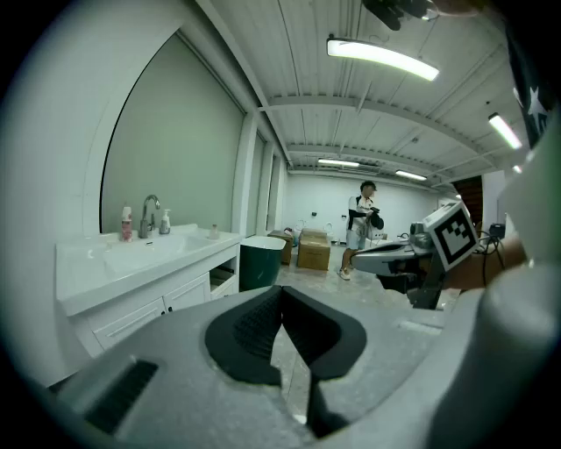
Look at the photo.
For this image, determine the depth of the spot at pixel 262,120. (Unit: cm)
209.4 cm
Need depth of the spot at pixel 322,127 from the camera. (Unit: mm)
2481 mm
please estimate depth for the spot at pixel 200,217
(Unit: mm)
1329 mm
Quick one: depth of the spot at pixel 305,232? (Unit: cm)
287.9 cm
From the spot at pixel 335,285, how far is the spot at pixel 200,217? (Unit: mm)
2101 mm
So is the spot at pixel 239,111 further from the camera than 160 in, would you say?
no
